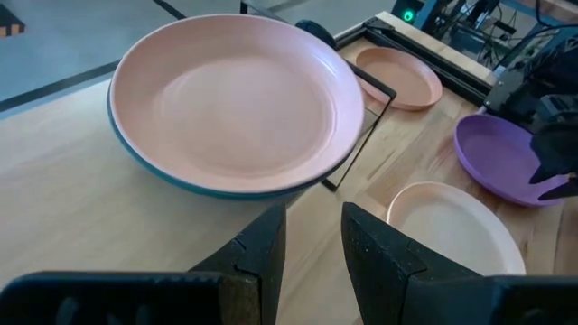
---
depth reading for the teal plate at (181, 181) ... 7 inches
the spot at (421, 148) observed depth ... 20 inches
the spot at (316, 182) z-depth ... 8 inches
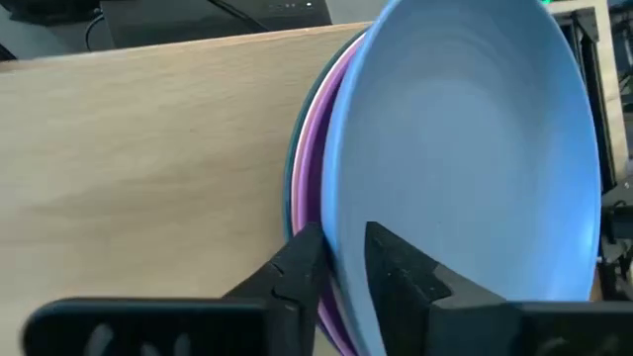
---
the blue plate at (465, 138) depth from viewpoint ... 7 inches
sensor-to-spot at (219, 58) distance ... 6 inches
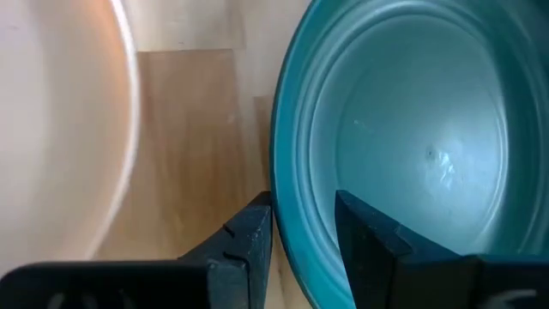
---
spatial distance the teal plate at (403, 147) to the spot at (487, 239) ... 3 inches
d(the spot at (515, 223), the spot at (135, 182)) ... 8 inches
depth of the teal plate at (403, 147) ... 5 inches
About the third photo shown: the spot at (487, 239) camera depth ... 6 inches
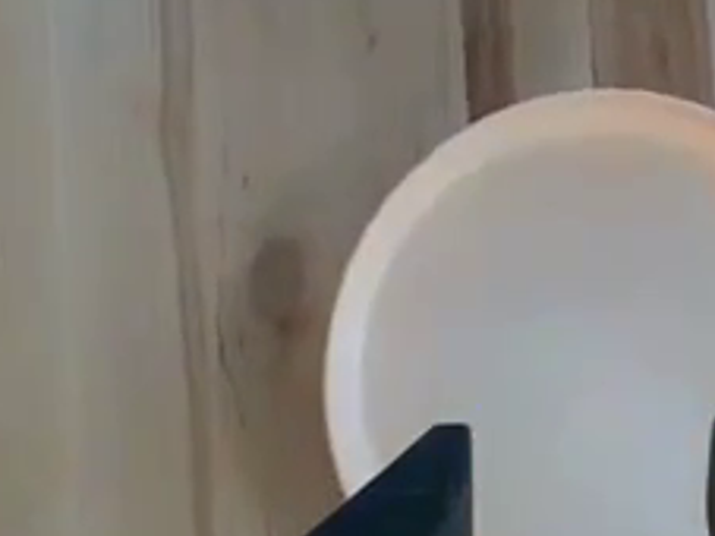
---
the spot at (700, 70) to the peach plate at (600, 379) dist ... 5 inches
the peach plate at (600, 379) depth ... 13 inches
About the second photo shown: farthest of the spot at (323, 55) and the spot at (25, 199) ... the spot at (323, 55)
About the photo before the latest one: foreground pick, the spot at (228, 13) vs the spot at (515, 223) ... the spot at (228, 13)
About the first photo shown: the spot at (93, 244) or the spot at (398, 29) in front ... the spot at (93, 244)
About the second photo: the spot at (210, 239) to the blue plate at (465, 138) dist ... 6 inches
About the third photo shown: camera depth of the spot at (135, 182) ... 4 inches
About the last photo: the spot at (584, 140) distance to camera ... 13 inches
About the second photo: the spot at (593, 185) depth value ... 8 inches
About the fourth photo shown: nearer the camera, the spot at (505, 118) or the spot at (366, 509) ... the spot at (366, 509)
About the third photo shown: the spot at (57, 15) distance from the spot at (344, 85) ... 4 inches
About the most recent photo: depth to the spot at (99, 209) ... 13 inches
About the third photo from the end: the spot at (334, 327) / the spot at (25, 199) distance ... 5 inches
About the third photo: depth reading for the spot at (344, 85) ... 5 inches
